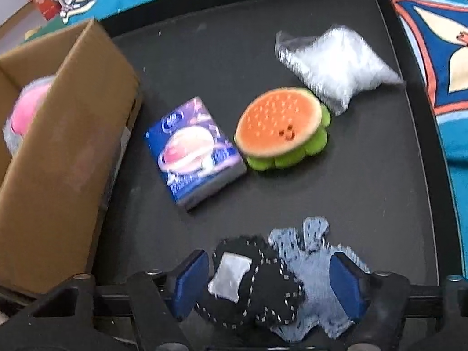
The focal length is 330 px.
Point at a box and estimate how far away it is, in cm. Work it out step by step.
Pixel: (197, 159)
Endpoints: (161, 173), (222, 133)
Size in pixels = √((222 - 161)² + (173 - 133)²) = 73 px
Real size ≈ 4.8 cm
Distance from the camera = focal length × real size / size in pixels = 330 × 4.8 / 73 = 21.7 cm
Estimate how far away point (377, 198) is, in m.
0.192
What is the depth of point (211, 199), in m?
0.213
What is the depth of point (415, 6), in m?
0.264
